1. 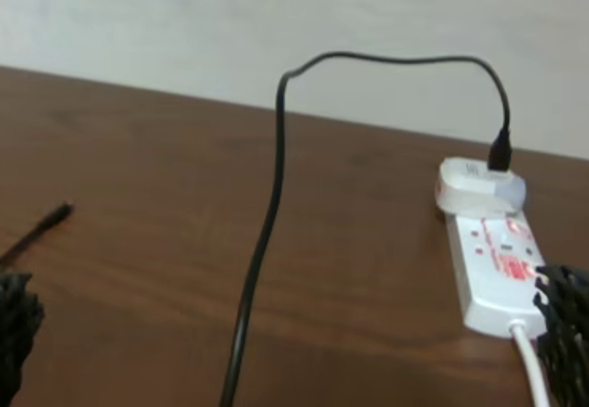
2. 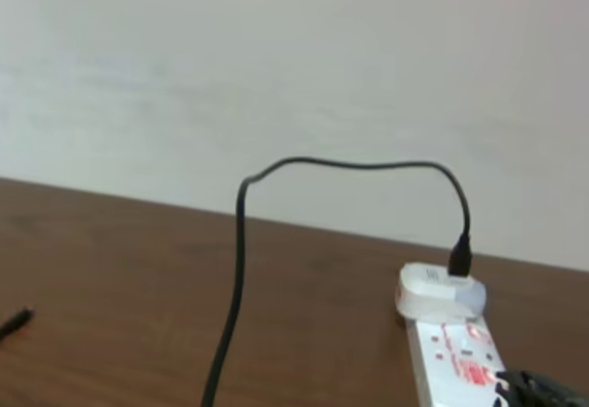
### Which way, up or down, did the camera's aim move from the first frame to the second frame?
up

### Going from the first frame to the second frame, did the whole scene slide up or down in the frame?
down

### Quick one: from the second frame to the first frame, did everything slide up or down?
up

